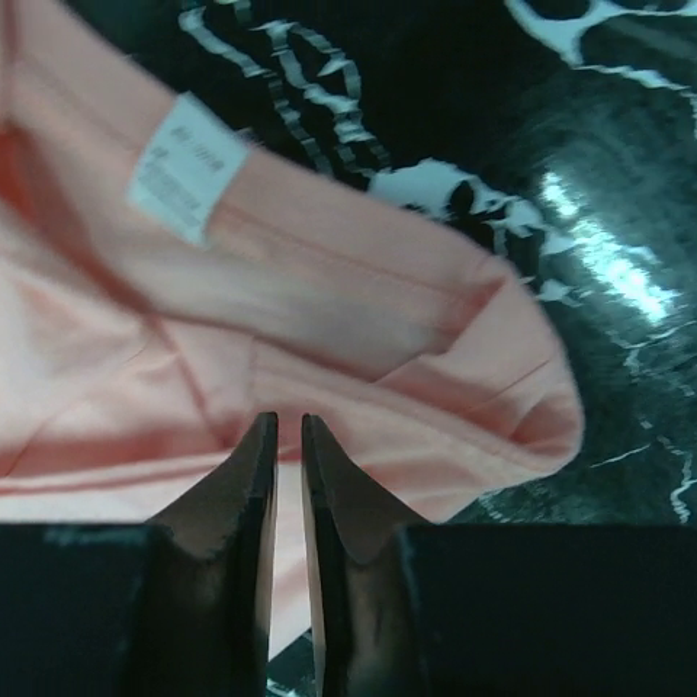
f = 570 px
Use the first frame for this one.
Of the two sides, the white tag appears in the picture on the left.
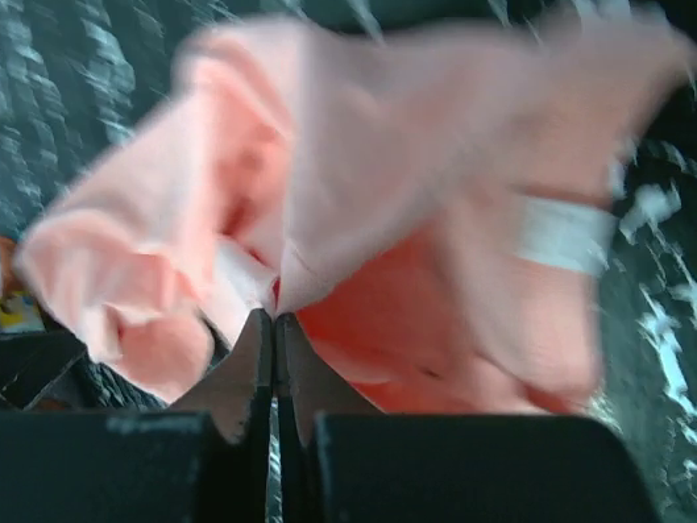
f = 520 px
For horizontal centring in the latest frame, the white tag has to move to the left.
